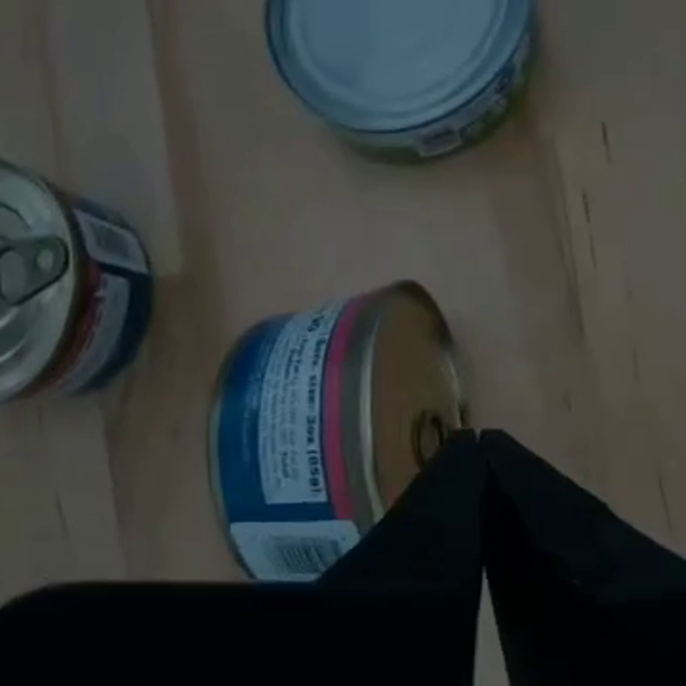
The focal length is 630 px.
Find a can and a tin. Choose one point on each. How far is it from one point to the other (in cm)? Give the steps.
Can: pixel (14, 273), depth ≈ 20.6 cm
Tin: pixel (403, 67), depth ≈ 18.6 cm
Gap in the image plane ≈ 14.3 cm
Depth gap = 20.6 − 18.6 = 2.0 cm
Total distance = √(gap in the image plane² + depth gap²) = √(14.3² + 2.0²) = 14.4 cm
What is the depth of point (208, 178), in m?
0.236
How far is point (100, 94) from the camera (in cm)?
25.0
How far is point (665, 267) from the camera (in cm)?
19.5
